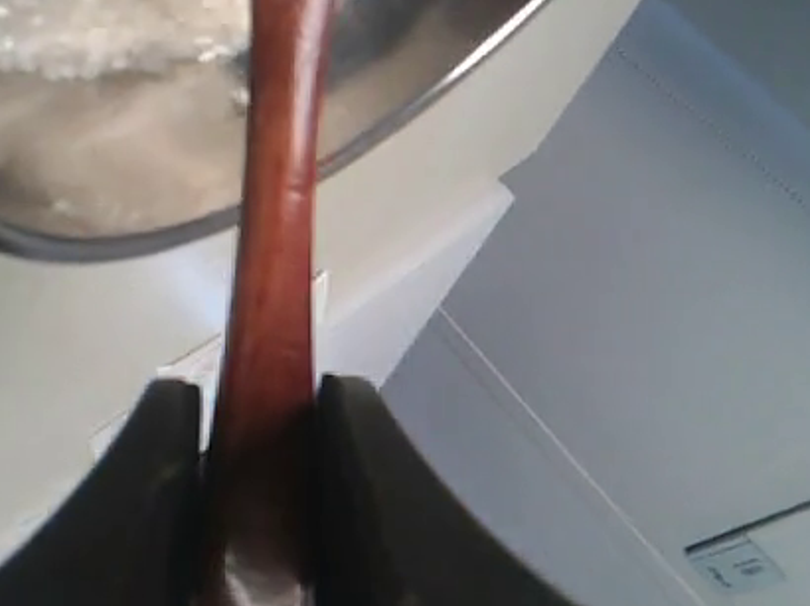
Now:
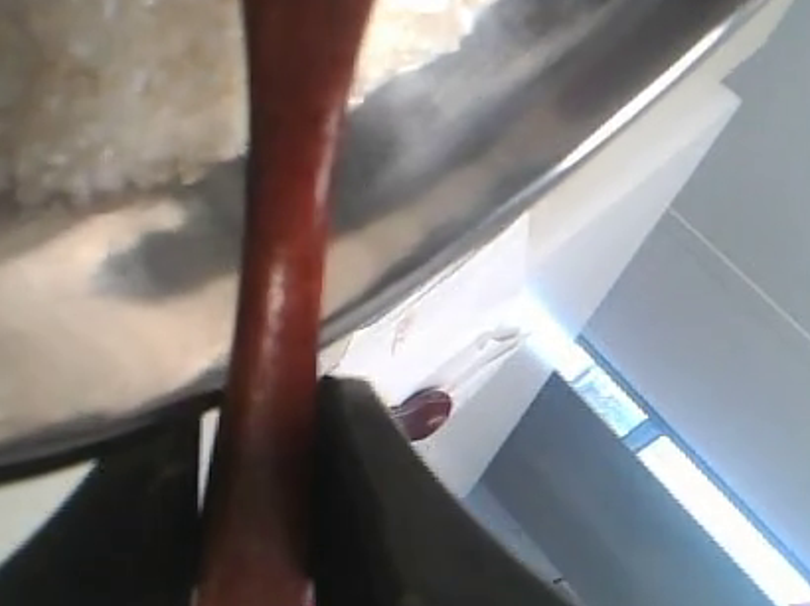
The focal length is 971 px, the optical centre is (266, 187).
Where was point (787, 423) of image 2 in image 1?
[533, 523]
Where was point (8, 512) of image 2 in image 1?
out of view
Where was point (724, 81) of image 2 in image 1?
[501, 179]
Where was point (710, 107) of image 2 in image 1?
[491, 198]
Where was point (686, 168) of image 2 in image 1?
[463, 255]
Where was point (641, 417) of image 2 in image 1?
hidden
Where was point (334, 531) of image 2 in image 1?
on the gripper
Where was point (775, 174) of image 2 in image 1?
[534, 284]
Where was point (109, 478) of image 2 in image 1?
on the gripper
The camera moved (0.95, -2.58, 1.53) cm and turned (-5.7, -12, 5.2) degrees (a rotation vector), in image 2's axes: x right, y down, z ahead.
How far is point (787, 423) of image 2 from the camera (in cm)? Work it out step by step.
In image 1: (533, 523)
Lens distortion: small
Corrected for the turn = (533, 523) rotated by (5.7, 12, -5.2) degrees = (785, 406)
Parallax in y = 406 − 423 = -17 px
Pixels from centre = 406 − 187 = 219 px
Depth = (focal length × move down − pixels from centre × move ahead) ÷ parallax = (971 × (-2.58) − 219 × 1.53) ÷ (-17) = (-2505.18 − 335.07) ÷ (-17) = -2840.25 ÷ (-17) = 167.1 cm
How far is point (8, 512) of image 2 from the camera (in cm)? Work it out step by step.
In image 1: out of view, so can't triangulate
Depth by eye ≈ 29.0 cm
